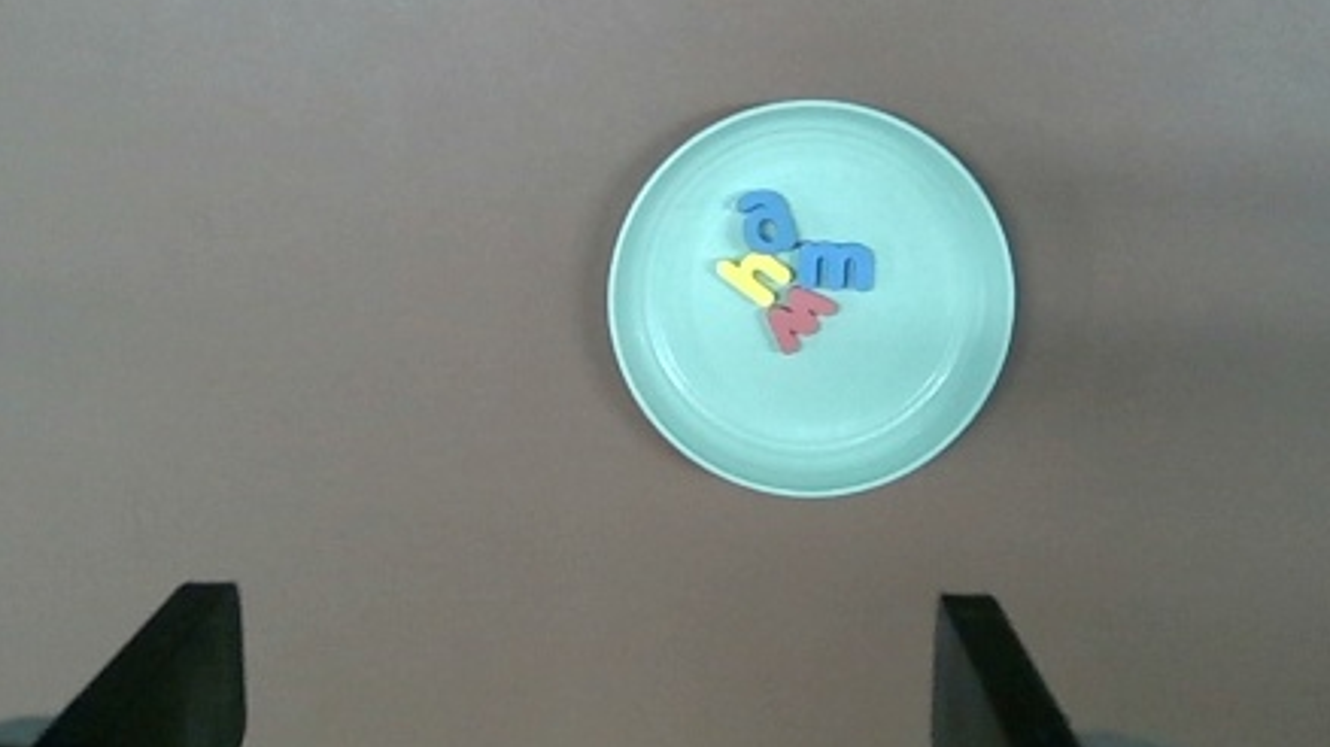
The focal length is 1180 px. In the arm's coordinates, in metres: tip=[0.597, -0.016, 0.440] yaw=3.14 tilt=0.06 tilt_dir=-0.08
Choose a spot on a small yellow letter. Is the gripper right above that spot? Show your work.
Small yellow letter: pixel (751, 283)
Spot straight below the gripper: (696, 254)
Error right in the image ~ 0.028 m
Error up in the image ~ -0.015 m
Image right, in the arm's axes = (cos(yaw), sin(yaw)) = (cos(3.14), sin(3.14)) = (-1.000, 0.002)
Image up, in the arm's axes = (-sin(yaw), cos(yaw)) = (-0.002, -1.000)
Move = error right * image right + error up * image up = 0.028 * (-1.000, 0.002) + (-0.015) * (-0.002, -1.000) = (-0.028, 0.015) m
Goal = tip + move = (0.597, -0.016) + (-0.028, 0.015) = (0.569, -0.001) m
Distance to move = sqrt((-0.028)**2 + 0.015**2) = 0.032 m
Lined up (within 0.02 m)? 0.032 >= 0.02, so no
